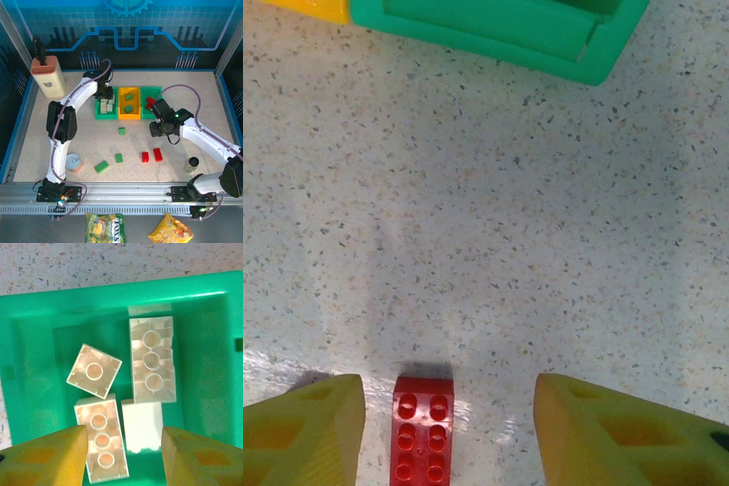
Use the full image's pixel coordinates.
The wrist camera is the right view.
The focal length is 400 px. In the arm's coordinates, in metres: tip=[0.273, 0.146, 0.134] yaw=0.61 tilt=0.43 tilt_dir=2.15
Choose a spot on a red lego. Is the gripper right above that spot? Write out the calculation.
Red lego: pixel (424, 432)
Going straight down, the gripper lands at: (445, 304)
Offset right in the image ≈ -0.011 m
Offset up in the image ≈ -0.063 m
Image right, in the arm's axes = (cos(yaw), sin(yaw)) = (cos(0.61), sin(0.61)) = (0.820, 0.573)
Image up, in the arm's axes = (-sin(yaw), cos(yaw)) = (-0.573, 0.820)
Move = offset right · image right + offset up · image up = -0.011 · (0.820, 0.573) + (-0.063) · (-0.573, 0.820) = (0.027, -0.058) m
Goal = tip + move = (0.273, 0.146) + (0.027, -0.058) = (0.300, 0.088) m
Distance to move = √(0.027² + (-0.058)²) = 0.064 m
Lined up (within 0.02 m)? 0.064 ≥ 0.02, so no
